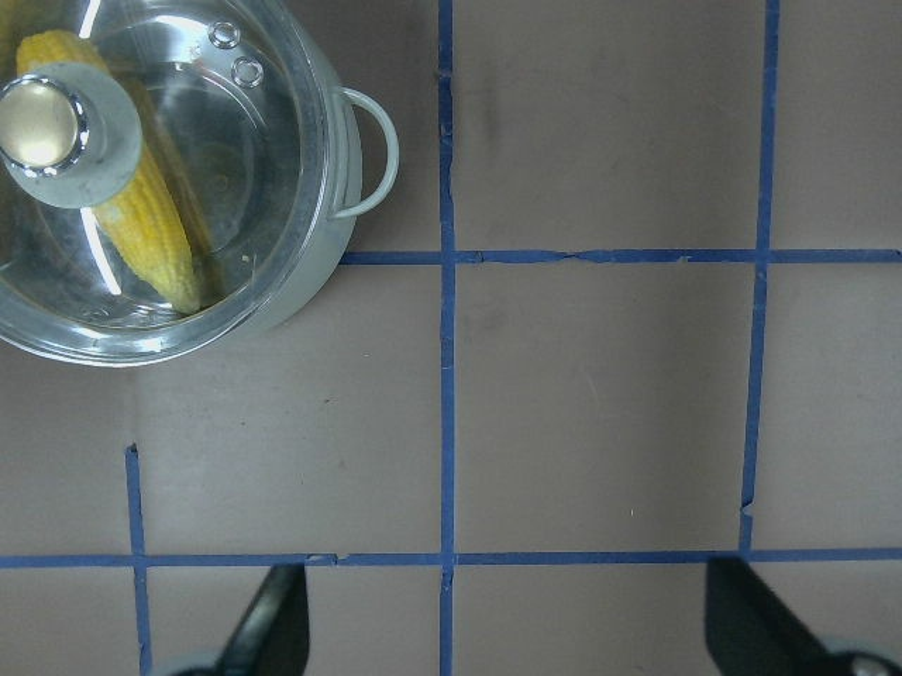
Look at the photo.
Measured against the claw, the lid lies left.
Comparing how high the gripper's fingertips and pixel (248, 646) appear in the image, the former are higher.
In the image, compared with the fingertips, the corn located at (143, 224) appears higher.
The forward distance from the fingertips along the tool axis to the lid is 11.2 inches.
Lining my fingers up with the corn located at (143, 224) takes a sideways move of 7.9 inches left.
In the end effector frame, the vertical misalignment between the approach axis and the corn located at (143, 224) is 3.9 inches up.
